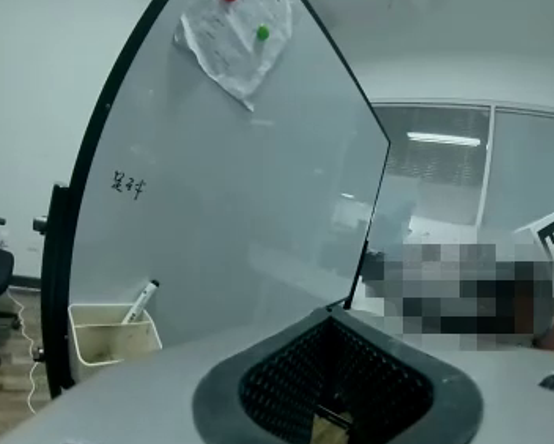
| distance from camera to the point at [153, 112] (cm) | 33 |
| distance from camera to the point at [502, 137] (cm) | 116 |
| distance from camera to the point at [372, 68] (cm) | 188 |
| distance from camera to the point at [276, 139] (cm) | 53 |
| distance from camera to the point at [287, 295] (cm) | 75 |
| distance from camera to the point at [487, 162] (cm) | 124 |
